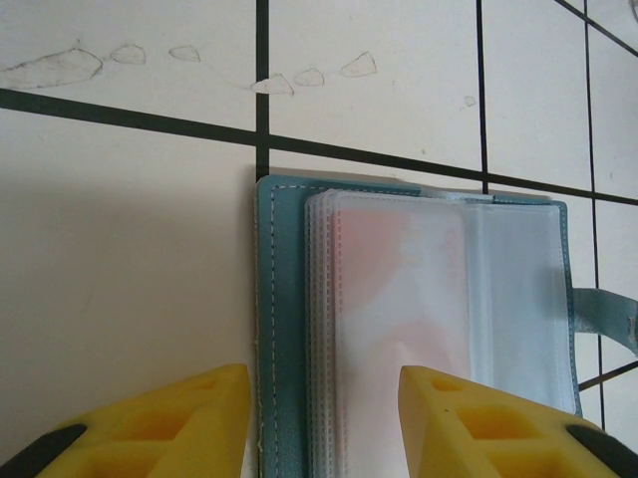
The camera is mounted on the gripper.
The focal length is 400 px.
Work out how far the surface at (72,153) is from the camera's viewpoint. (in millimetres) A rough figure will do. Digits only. 82
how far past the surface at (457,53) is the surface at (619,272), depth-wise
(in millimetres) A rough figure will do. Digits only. 76
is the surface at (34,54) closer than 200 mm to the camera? Yep
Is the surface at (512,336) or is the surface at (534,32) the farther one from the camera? surface at (534,32)
